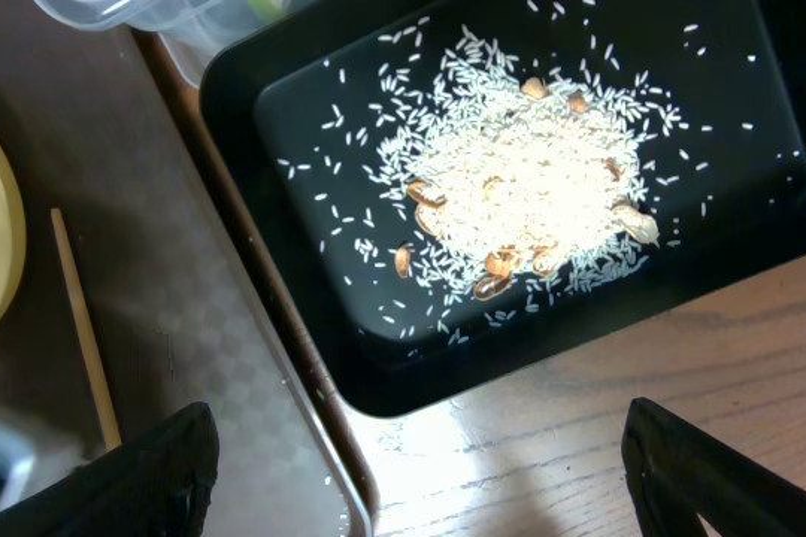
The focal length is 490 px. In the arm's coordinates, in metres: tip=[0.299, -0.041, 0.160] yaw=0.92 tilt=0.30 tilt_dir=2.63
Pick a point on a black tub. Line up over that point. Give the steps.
Black tub: at (784, 75)
Where the gripper would land: (425, 289)
Error right in the picture ≈ 0.174 m
Error up in the picture ≈ 0.110 m
Picture right, in the arm's axes = (cos(yaw), sin(yaw)) = (cos(0.92), sin(0.92)) = (0.606, 0.796)
Picture up, in the arm's axes = (-sin(yaw), cos(yaw)) = (-0.796, 0.606)
Move = error right · picture right + error up · picture up = 0.174 · (0.606, 0.796) + 0.110 · (-0.796, 0.606) = (0.018, 0.205) m
New position = tip + move = (0.299, -0.041) + (0.018, 0.205) = (0.317, 0.164) m
Distance to move = √(0.018² + 0.205²) = 0.206 m
Lined up already (within 0.02 m)? 0.206 ≥ 0.02, so no
